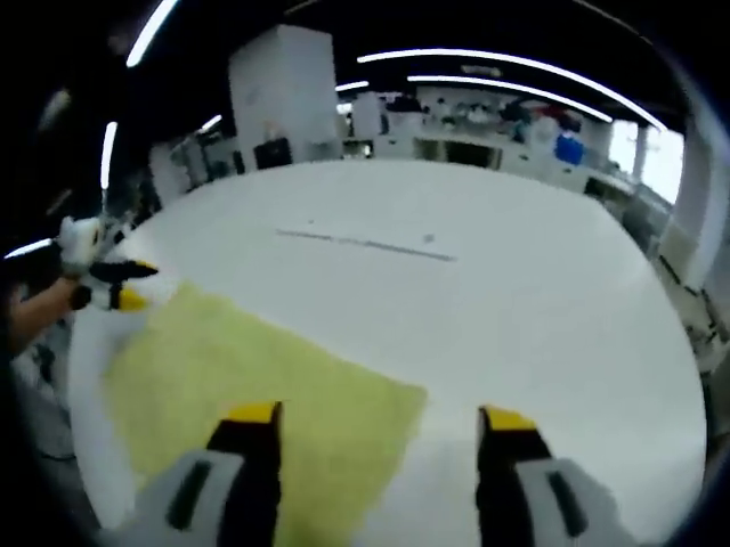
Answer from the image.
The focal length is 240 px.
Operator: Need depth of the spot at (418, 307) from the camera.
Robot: Roughly 0.226 m from the viewpoint.
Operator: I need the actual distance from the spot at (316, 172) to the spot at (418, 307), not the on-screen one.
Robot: About 0.734 m.
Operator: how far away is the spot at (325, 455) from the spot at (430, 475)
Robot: roughly 0.067 m
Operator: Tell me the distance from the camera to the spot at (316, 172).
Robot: Its depth is about 0.753 m.
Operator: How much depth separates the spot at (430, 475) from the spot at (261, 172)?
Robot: The spot at (261, 172) is 0.897 m farther back.
